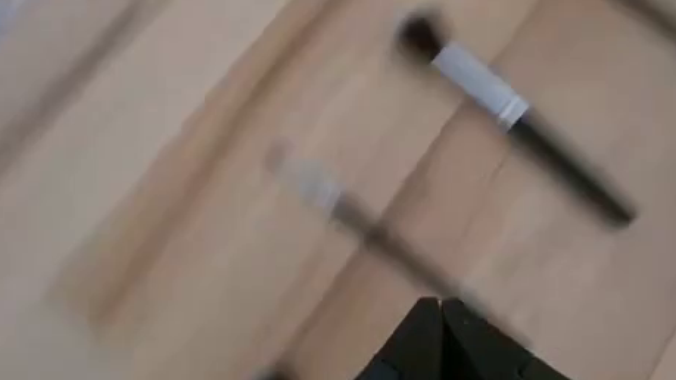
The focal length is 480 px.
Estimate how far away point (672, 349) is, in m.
0.21
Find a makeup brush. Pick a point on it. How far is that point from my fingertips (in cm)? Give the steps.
Where the fingertips would meet: at (441, 323), depth ≈ 11.0 cm
Makeup brush: at (441, 52), depth ≈ 22.2 cm
Ahead = object depth − fingertip depth = 22.2 − 11.0 = 11.2 cm
Right of the fingertips ≈ 1.0 cm
Down from the fingertips ≈ -10.7 cm
Distance = √(ahead² + right² + down²) = √(11.2² + 1.0² + (-10.7)²) = 15.5 cm
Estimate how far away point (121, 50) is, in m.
0.21
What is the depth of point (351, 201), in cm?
20.8
